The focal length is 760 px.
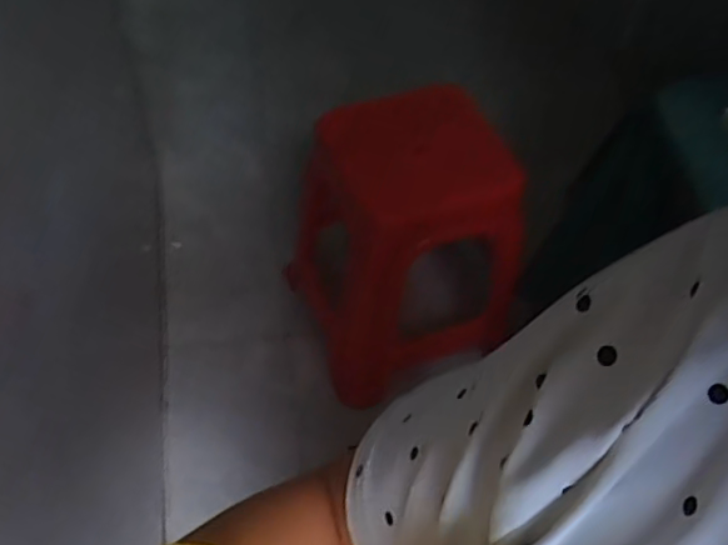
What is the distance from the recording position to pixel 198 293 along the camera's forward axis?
176.3 cm

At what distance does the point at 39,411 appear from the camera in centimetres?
140.2

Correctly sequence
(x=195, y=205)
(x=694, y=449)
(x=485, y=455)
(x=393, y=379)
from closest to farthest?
(x=694, y=449), (x=485, y=455), (x=393, y=379), (x=195, y=205)

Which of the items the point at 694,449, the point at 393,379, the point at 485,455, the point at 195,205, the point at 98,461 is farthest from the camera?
the point at 195,205

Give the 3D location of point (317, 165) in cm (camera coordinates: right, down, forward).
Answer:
(-8.5, -19.5, 138.9)

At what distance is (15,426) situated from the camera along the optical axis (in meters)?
1.38

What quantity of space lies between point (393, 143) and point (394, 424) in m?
1.15

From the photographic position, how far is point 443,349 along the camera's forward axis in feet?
5.01

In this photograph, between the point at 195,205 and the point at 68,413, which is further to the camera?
the point at 195,205

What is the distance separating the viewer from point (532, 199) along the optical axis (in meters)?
1.37

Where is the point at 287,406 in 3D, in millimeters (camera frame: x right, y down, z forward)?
(-157, 274, 1554)

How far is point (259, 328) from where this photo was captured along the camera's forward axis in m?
1.81

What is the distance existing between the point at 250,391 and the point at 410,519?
1.30m

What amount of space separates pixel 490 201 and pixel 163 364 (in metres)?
0.72

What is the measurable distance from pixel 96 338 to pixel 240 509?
4.154ft

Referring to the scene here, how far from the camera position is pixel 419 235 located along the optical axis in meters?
1.28

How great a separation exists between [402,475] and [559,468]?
97 millimetres

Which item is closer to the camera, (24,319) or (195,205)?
(24,319)

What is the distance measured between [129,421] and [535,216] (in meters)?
0.85

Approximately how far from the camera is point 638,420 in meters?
0.19

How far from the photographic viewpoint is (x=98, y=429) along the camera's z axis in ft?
4.68

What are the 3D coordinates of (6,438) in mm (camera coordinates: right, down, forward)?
(-640, 297, 1366)
